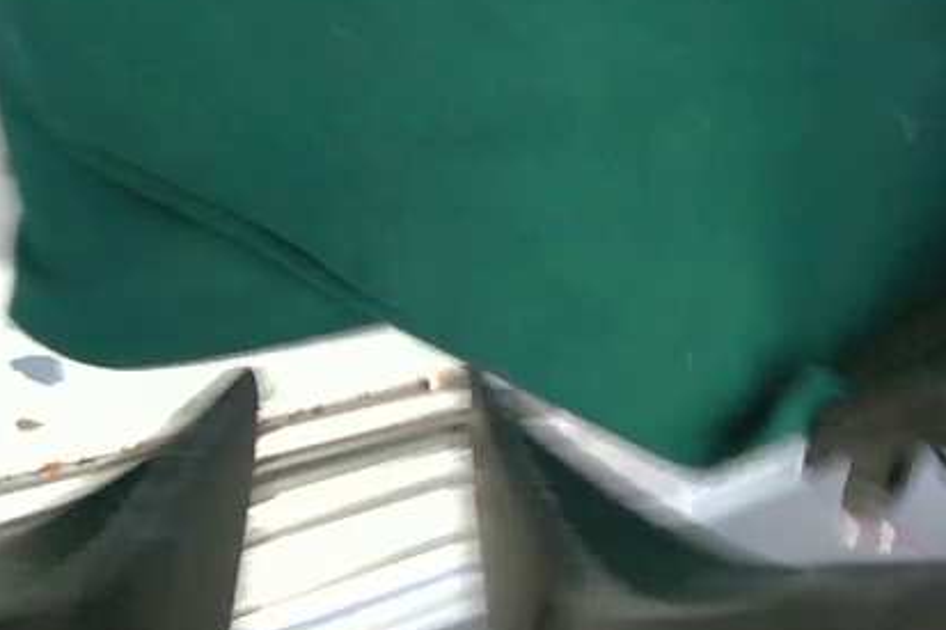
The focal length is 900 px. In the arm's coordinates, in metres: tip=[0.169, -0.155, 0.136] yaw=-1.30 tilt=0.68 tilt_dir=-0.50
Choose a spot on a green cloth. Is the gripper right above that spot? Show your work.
Green cloth: at (569, 28)
Where the gripper would land: (219, 236)
Offset right in the image ~ 0.094 m
Offset up in the image ~ 0.042 m
Image right, in the arm's axes = (cos(yaw), sin(yaw)) = (cos(-1.30), sin(-1.30)) = (0.267, -0.964)
Image up, in the arm's axes = (-sin(yaw), cos(yaw)) = (0.964, 0.267)
Move = offset right * image right + offset up * image up = 0.094 * (0.267, -0.964) + 0.042 * (0.964, 0.267) = (0.066, -0.079) m
Goal = tip + move = (0.169, -0.155) + (0.066, -0.079) = (0.235, -0.234) m
Distance to move = sqrt(0.066**2 + (-0.079)**2) = 0.103 m
Lined up (within 0.02 m)? 0.103 >= 0.02, so no
